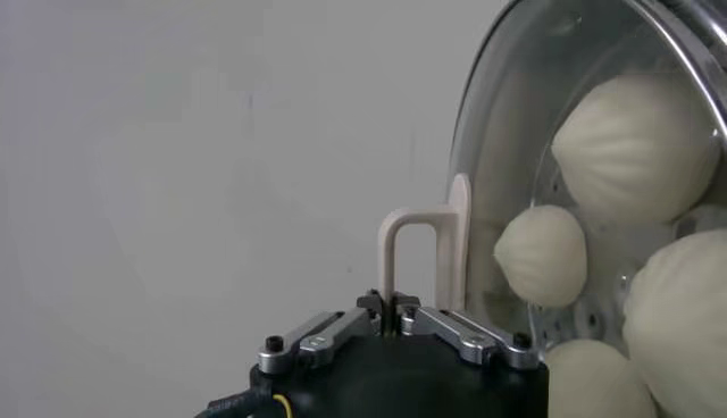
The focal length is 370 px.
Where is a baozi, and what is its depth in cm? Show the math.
Location: (541, 243)
Endpoints: (540, 206), (540, 304)
Size in the image = 304 - 206 = 98 px
True size: about 7.1 cm
Distance from the camera = focal length * true size / size in the image = 370 * 7.1 / 98 = 26.8 cm
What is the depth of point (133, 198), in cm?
50.8
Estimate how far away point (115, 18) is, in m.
0.481
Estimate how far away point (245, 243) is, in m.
0.514
